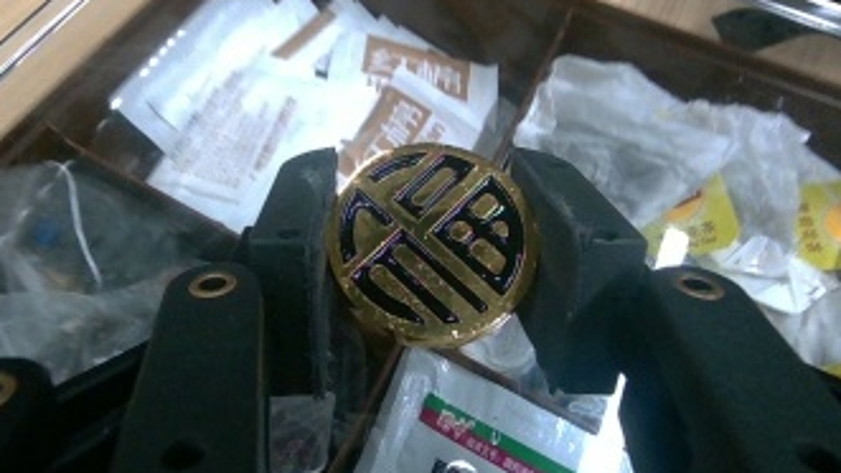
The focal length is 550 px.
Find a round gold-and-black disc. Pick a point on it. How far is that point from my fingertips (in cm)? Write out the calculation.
Where the fingertips would meet: at (418, 212), depth ≈ 11.4 cm
Round gold-and-black disc: at (433, 245), depth ≈ 9.1 cm
Forward = object depth − fingertip depth = 9.1 − 11.4 = -2.3 cm
Right of the fingertips ≈ 0.1 cm
Down from the fingertips ≈ 0.4 cm
Distance = √(forward² + right² + down²) = √((-2.3)² + 0.1² + 0.4²) = 2.3 cm
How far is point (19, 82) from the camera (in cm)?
25.4
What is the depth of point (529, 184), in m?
0.095
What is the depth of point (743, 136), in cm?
16.1
